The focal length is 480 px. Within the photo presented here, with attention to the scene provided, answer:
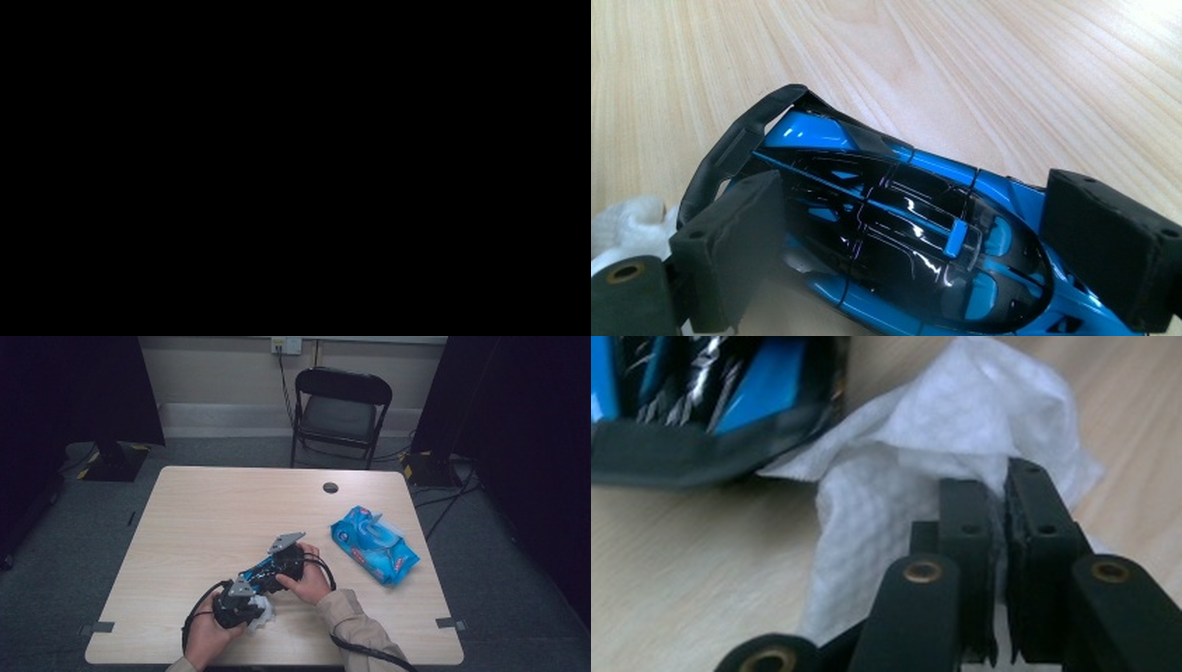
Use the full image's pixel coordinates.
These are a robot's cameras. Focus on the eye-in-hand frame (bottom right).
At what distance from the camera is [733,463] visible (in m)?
0.092

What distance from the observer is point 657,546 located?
0.119 metres

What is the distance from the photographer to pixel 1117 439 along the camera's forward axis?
0.129 metres

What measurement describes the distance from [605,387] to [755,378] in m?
0.030

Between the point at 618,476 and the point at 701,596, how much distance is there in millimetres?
37

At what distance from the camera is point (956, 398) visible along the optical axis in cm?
7.5

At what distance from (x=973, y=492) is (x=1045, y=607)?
21 mm

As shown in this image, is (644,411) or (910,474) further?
(644,411)

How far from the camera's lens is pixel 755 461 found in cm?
9.1

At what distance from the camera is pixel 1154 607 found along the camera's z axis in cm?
5.6

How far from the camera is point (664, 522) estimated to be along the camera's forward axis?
12.1cm

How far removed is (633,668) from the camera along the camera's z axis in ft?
0.366

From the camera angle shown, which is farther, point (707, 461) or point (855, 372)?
point (855, 372)

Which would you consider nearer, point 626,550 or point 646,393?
point 646,393

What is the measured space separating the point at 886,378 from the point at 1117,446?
0.069m

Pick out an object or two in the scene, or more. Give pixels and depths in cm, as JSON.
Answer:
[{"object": "white wet wipe", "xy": [962, 424], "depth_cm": 7.5}]

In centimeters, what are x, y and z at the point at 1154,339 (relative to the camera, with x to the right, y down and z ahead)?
(8.6, -5.3, 13.9)

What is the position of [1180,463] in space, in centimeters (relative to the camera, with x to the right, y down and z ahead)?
(8.5, -1.1, 12.7)
